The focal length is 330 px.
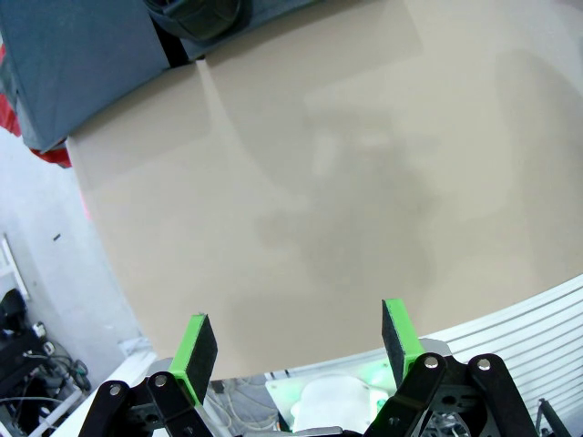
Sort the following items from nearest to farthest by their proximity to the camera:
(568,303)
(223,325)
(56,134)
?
(56,134) < (223,325) < (568,303)

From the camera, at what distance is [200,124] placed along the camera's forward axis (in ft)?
1.14

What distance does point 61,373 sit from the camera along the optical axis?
1.90 metres

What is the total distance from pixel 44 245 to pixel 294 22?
6.810 ft

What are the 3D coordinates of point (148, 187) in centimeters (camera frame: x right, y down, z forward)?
(-17.8, -4.5, 37.6)

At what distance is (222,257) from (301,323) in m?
0.12

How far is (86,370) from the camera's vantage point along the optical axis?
6.071 ft

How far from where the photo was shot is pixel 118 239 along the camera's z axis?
404mm

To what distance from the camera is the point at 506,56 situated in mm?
269

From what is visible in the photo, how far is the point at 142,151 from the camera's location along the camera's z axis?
36.6 cm

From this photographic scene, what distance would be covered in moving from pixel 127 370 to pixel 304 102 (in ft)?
5.49

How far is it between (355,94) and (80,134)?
361 millimetres

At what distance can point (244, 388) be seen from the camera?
5.002ft

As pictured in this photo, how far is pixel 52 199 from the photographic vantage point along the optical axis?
5.051 ft

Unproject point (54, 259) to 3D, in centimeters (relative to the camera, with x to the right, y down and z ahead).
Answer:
(-147.0, 21.9, 164.7)

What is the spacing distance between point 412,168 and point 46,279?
2265mm

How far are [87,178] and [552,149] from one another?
58.3cm

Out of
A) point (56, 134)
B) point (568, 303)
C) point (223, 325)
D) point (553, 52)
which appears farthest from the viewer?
point (568, 303)

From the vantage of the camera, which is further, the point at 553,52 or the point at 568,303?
the point at 568,303

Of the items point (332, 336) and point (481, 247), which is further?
point (332, 336)

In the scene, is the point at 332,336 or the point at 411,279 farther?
the point at 332,336

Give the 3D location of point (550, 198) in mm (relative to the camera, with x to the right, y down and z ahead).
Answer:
(293, -30, 296)

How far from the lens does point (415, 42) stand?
11.25 inches
